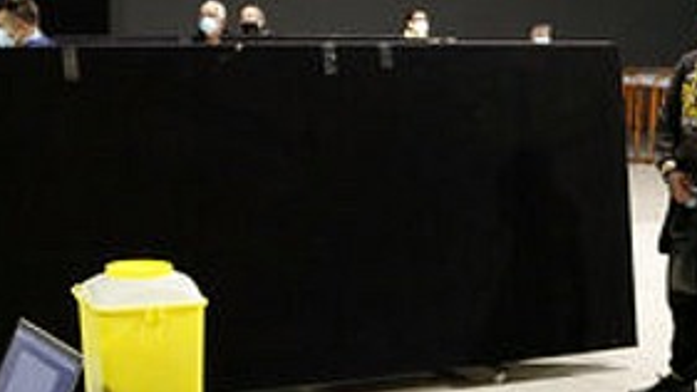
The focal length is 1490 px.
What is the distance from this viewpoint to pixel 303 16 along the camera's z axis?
15.9m

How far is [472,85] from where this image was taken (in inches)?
246

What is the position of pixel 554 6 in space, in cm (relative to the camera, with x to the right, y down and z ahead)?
(238, -218, 1737)

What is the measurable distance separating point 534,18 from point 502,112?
36.7ft

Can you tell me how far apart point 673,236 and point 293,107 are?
61.8 inches

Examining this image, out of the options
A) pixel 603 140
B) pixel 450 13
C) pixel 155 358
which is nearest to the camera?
pixel 155 358

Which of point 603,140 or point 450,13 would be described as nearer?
point 603,140

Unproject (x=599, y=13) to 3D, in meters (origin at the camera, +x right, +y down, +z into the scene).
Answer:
(2.95, -2.14, 17.73)

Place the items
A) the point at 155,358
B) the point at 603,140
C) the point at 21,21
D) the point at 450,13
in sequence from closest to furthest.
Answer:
the point at 155,358 < the point at 603,140 < the point at 21,21 < the point at 450,13

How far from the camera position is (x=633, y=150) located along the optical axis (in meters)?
16.3

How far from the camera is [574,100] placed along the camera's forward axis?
6.47 metres

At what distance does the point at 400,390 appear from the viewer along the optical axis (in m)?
6.23

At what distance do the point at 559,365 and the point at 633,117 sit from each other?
10.3 metres

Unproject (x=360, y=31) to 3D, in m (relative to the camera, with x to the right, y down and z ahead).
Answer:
(0.13, -1.77, 16.20)

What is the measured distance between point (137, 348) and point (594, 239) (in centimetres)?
378

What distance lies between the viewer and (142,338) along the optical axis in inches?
118

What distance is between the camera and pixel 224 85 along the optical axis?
582cm

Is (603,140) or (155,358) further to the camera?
(603,140)

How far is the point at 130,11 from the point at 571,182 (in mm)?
9118

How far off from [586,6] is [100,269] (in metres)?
12.8

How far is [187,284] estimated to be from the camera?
124 inches

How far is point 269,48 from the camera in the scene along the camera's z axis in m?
5.90
